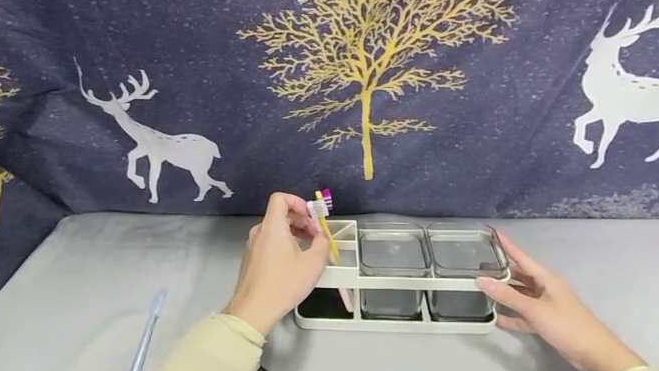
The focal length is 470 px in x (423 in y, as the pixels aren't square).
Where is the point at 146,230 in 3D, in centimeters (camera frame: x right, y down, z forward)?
(-27.6, 7.5, 70.4)

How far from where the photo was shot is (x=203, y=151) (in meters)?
0.580

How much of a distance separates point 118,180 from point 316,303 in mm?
327

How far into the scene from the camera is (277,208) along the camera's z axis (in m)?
0.449

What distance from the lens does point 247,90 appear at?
19.78 inches

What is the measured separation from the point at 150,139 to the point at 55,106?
128 millimetres

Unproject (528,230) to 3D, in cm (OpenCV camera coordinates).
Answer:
(27.8, 6.8, 69.2)

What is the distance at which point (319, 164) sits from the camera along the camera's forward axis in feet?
2.084

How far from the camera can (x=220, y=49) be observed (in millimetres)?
460

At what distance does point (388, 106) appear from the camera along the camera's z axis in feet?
1.885

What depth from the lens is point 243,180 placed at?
0.629m

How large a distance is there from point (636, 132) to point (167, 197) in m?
0.626

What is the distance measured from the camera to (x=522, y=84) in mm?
530

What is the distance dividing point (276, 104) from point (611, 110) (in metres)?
0.408

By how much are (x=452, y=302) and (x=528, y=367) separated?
0.096m

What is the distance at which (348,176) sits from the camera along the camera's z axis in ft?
2.150

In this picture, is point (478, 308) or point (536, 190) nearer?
point (478, 308)

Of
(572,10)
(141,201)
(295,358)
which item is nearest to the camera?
(572,10)

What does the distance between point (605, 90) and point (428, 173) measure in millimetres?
235

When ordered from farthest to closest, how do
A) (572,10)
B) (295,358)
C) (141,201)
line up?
(141,201) → (295,358) → (572,10)

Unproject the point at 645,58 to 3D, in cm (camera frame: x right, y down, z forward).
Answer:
(35.7, -16.2, 53.9)

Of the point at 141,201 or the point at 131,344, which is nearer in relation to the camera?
the point at 131,344
